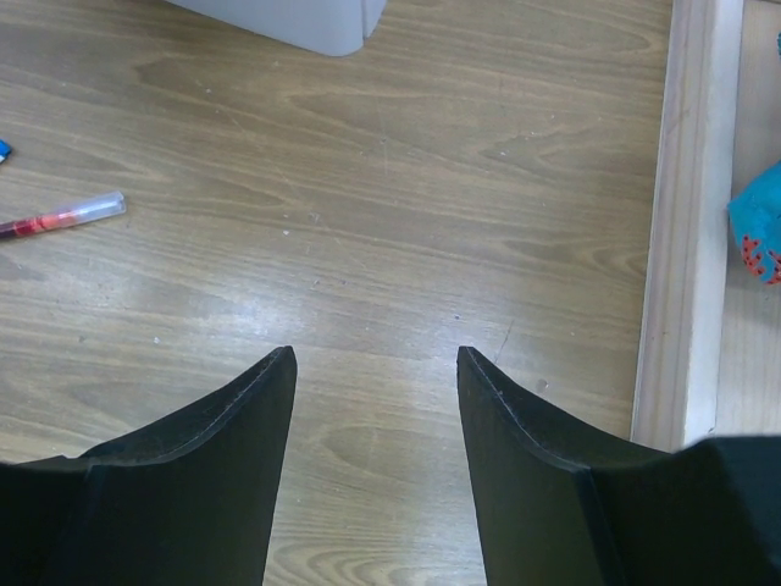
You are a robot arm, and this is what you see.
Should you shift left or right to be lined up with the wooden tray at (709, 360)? Looks like right.
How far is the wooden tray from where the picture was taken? 0.247 metres, roughly.
